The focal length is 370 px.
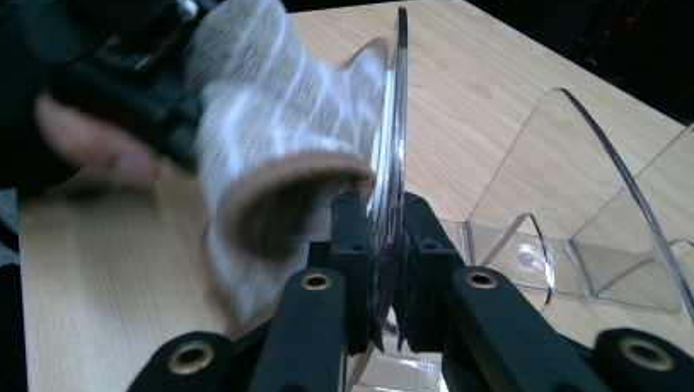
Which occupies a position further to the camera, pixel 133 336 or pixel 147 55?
pixel 133 336

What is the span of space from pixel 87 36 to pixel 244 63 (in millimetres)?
55

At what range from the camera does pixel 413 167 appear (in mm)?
310

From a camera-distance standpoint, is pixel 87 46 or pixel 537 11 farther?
pixel 537 11

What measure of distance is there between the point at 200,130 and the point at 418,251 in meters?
0.107

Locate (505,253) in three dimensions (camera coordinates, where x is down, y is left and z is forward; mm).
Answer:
(40, -110, 257)

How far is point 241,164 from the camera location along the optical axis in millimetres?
138

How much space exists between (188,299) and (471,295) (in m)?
0.188

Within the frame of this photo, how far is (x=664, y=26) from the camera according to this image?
5.005 feet

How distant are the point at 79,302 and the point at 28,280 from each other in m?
0.034

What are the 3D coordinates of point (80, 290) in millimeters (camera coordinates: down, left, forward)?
(53, 149, 205)

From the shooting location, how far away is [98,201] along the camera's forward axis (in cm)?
24.6

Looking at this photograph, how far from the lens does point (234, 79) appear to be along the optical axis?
15.3 cm

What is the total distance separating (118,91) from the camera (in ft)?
0.438

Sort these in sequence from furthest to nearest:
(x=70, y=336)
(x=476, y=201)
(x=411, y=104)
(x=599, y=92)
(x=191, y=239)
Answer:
(x=599, y=92) → (x=411, y=104) → (x=476, y=201) → (x=191, y=239) → (x=70, y=336)

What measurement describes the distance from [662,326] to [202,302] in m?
0.287

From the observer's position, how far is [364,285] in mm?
76

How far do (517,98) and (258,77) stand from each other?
0.346m

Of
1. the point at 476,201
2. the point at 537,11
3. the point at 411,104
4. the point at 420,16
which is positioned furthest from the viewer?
the point at 537,11

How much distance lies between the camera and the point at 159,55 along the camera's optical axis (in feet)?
0.469

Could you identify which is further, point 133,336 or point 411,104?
point 411,104

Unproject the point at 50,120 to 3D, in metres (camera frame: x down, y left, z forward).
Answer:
(-0.030, 0.118, 0.145)

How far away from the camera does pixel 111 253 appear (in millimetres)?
223
